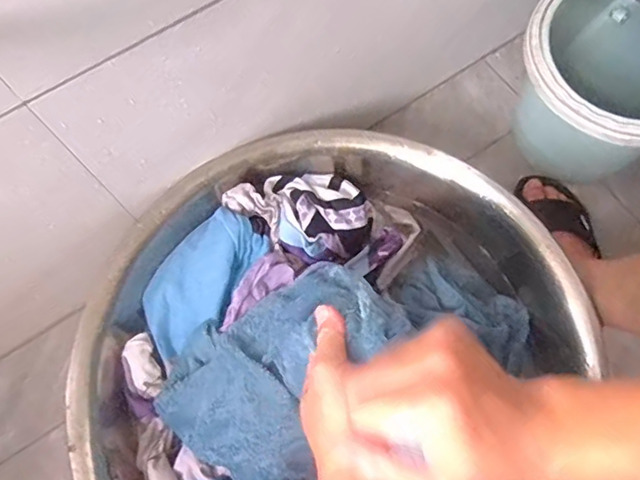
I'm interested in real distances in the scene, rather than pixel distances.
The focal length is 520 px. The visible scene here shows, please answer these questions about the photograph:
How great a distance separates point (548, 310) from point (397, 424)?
45.3 centimetres

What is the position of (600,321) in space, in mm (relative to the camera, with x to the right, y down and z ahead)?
(310, 90, 578)

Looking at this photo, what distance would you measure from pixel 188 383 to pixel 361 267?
25.1cm

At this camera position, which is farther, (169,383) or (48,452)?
(48,452)

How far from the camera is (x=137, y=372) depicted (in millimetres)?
601

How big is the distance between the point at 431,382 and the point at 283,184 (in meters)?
0.450

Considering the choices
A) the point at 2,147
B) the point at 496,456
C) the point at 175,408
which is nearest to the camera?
the point at 496,456

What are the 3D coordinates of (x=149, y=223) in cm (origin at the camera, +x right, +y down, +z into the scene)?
(-20.2, -1.9, 62.0)

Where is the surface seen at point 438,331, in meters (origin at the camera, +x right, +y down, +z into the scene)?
(0.067, 0.052, 0.295)

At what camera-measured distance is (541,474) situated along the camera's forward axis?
27.0 centimetres

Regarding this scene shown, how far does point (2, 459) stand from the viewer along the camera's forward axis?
2.276 ft

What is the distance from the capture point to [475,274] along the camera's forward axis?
0.671 metres

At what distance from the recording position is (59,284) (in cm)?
74.7

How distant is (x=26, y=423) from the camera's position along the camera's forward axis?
0.709 m

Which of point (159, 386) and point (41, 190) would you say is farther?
point (41, 190)

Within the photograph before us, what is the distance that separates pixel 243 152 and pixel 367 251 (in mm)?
200

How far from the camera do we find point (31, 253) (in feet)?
2.358

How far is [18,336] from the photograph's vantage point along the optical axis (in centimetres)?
73.0

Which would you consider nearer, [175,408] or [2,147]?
[175,408]

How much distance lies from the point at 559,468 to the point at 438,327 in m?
0.093

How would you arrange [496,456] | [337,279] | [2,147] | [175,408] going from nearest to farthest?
[496,456] < [337,279] < [175,408] < [2,147]

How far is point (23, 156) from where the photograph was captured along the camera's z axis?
0.685 m

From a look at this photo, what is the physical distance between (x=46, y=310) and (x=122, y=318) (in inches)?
6.10
